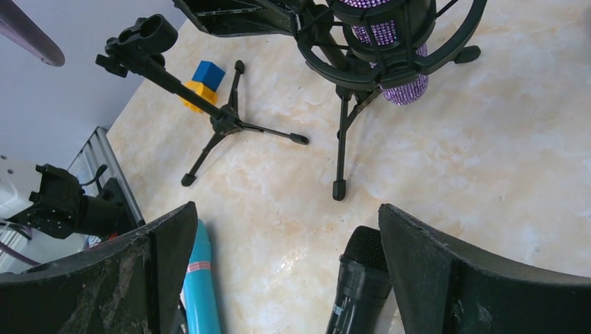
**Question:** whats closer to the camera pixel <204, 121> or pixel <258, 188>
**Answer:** pixel <258, 188>

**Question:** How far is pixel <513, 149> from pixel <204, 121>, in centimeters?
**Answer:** 41.9

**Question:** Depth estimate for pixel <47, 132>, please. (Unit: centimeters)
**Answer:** 66.6

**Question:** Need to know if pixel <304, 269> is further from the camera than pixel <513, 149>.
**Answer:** yep

